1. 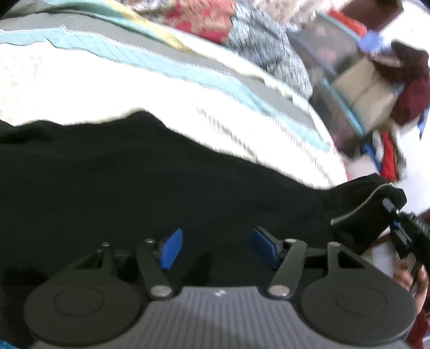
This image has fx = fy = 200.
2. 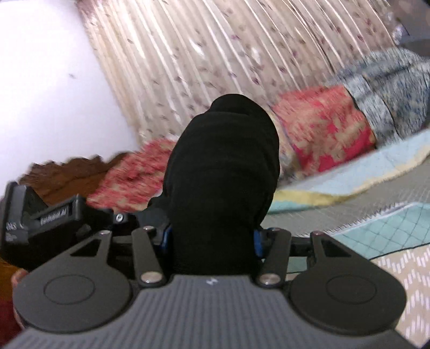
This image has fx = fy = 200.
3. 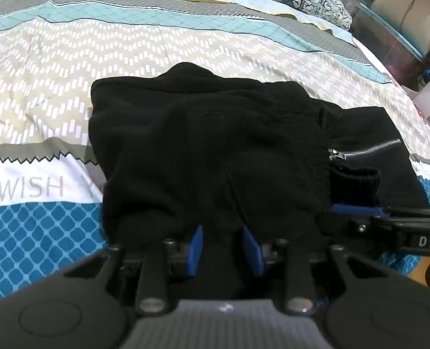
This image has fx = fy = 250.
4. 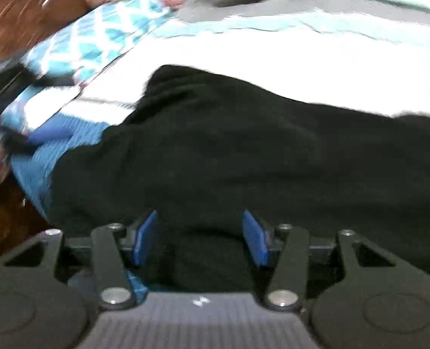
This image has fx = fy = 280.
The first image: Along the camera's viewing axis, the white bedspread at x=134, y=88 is 282 mm out.
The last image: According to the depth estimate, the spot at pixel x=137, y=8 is 740 mm from the camera.
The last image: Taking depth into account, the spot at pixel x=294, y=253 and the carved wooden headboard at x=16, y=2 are 1098 mm apart.
